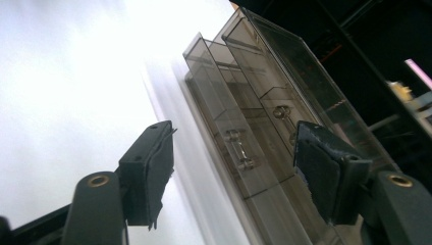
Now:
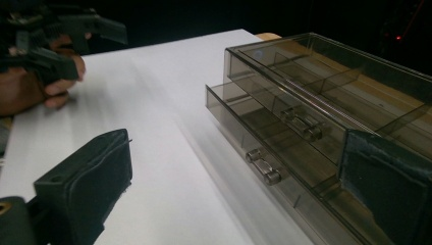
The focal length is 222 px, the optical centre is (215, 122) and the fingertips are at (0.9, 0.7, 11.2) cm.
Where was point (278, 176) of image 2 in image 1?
[251, 164]
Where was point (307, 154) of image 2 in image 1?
[271, 140]
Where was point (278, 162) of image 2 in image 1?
[256, 150]
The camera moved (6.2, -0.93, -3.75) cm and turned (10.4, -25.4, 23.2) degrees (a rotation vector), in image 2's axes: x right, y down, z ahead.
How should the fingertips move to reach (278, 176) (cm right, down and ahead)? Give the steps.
Match in image 1: (251, 164)
Lens distortion: small
Corrected for the turn = (251, 164) rotated by (-10.4, 25.4, -23.2) degrees = (400, 175)
Shift in x = 400 - 278 = 122 px
Pixels from centre = 400 - 215 = 185 px
Depth = (focal length × move right - pixels from centre × move ahead) / shift = (222 × 6.2 - 185 × (-3.75)) / 122 = (1376.4 - (-693.75)) / 122 = 2070.15 / 122 = 17.0 cm
Right of the camera = (x - centre x) × depth / focal length = (278 - 215) × 17.0 / 222 = 4.8 cm
Down from the camera = (y - centre y) × depth / focal length = (176 - 122) × 17.0 / 222 = 4.1 cm
Offset = (right, down, depth) - fingertips = (4.8, 4.1, 17.0) - (0.9, 0.7, 11.2) = (3.9, 3.4, 5.8) cm
Between the fingers? no
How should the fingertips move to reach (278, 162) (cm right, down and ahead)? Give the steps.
Match in image 1: (256, 150)
Lens distortion: small
Corrected for the turn = (256, 150) rotated by (-10.4, 25.4, -23.2) degrees = (397, 156)
Shift in x = 397 - 278 = 119 px
Pixels from centre = 397 - 215 = 182 px
Depth = (focal length × move right - pixels from centre × move ahead) / shift = (222 × 6.2 - 182 × (-3.75)) / 119 = (1376.4 - (-682.5)) / 119 = 2058.9 / 119 = 17.3 cm
Right of the camera = (x - centre x) × depth / focal length = (278 - 215) × 17.3 / 222 = 4.9 cm
Down from the camera = (y - centre y) × depth / focal length = (162 - 122) × 17.3 / 222 = 3.1 cm
Offset = (right, down, depth) - fingertips = (4.9, 3.1, 17.3) - (0.9, 0.7, 11.2) = (4.0, 2.4, 6.1) cm
Between the fingers? no
